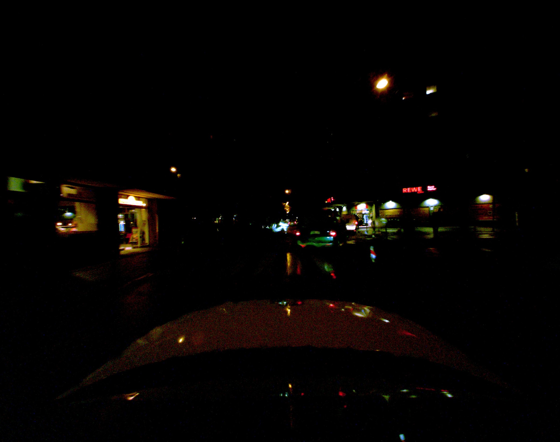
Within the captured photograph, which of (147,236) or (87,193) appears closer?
(87,193)

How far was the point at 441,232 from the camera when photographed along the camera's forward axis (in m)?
16.8

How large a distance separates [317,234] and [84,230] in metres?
9.64

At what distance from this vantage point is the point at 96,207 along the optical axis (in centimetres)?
860

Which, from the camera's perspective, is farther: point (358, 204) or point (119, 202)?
point (358, 204)

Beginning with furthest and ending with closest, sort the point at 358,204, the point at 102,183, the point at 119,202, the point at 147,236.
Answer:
the point at 358,204, the point at 147,236, the point at 119,202, the point at 102,183

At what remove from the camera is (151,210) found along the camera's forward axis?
41.3 feet

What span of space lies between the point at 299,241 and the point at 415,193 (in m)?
22.1

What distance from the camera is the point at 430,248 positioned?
332 inches

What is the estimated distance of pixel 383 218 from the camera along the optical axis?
87.4 feet

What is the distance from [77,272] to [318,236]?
300 inches

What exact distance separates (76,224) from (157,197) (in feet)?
14.4

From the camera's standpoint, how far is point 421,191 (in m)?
25.0

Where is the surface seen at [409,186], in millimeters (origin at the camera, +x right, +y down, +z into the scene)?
(15329, -4004, 25532)

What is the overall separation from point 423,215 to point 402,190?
378 centimetres

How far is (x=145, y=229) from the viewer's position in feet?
40.7

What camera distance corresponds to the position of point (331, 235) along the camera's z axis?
9130 millimetres

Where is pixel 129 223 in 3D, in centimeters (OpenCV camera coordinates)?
(-859, 20, 1165)

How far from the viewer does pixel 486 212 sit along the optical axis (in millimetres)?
22337

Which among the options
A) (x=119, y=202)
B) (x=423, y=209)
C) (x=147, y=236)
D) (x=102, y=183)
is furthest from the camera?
(x=423, y=209)

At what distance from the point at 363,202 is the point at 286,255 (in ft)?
75.3

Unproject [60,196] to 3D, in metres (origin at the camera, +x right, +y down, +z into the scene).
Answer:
(-7.68, -0.79, 7.20)

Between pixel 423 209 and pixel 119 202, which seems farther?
pixel 423 209
